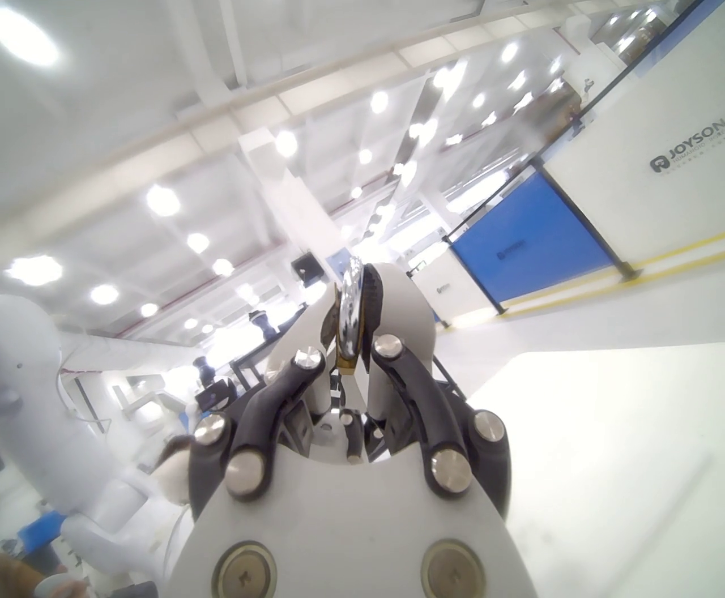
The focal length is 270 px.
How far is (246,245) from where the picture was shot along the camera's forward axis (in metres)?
5.228

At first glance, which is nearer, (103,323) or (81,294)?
(81,294)

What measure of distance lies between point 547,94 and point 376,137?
365.4 cm

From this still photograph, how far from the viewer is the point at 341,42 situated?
3.249m

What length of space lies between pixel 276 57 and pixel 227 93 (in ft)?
2.335

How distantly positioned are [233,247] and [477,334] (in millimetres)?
4376

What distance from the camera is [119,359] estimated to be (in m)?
4.875

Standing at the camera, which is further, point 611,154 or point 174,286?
point 174,286

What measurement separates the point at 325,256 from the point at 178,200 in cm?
216.4

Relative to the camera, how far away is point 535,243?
90.01 inches

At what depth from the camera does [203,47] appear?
2.573m

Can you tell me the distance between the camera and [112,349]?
4756 mm

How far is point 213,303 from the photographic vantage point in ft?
19.792

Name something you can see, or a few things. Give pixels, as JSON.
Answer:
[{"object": "padlock", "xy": [348, 323]}]

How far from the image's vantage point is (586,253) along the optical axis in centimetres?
201.0

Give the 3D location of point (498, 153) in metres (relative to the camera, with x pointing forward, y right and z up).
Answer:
(6.234, 3.297, 3.198)

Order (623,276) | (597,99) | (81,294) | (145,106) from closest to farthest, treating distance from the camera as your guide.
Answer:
(597,99)
(623,276)
(145,106)
(81,294)

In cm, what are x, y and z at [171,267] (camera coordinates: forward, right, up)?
(456.0, -318.9, 37.2)
